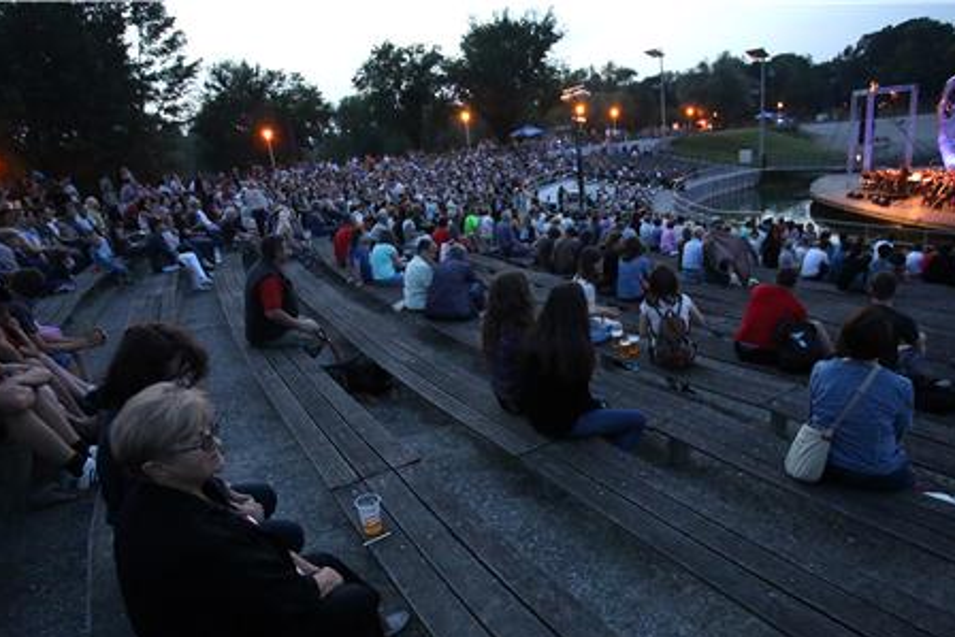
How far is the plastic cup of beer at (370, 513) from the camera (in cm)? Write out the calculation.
Edges: (365, 492), (374, 539)
True span ≈ 27.2 cm
Span in the image = √((374 - 365)² + (539 - 492)²) = 48 px
Focal length ≈ 600 px
Depth = focal length · true span / span in the image = 600 · 27.2 / 48 = 340.0 cm
